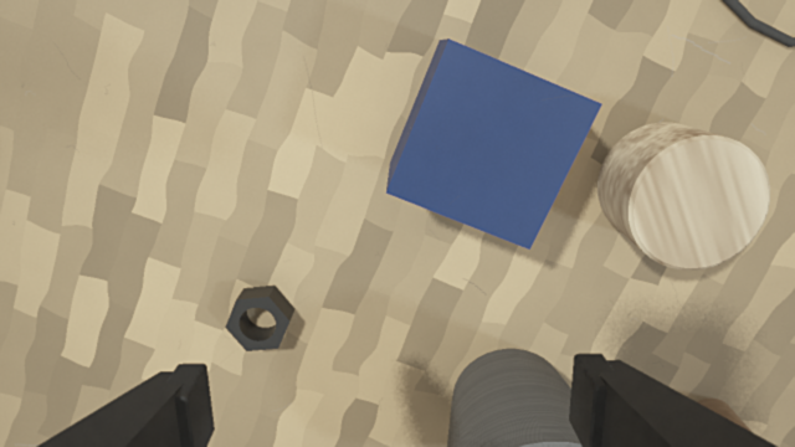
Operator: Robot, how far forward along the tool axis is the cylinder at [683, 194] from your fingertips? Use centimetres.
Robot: About 9 cm.
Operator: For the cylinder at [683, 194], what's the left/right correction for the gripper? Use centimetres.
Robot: 11 cm to the right, approximately.
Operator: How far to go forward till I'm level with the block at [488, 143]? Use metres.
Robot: It's 0.08 m.
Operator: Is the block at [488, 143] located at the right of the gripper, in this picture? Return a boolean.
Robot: True
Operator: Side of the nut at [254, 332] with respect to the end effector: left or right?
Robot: From what I can see, left.
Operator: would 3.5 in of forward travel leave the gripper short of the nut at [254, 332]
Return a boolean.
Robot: True
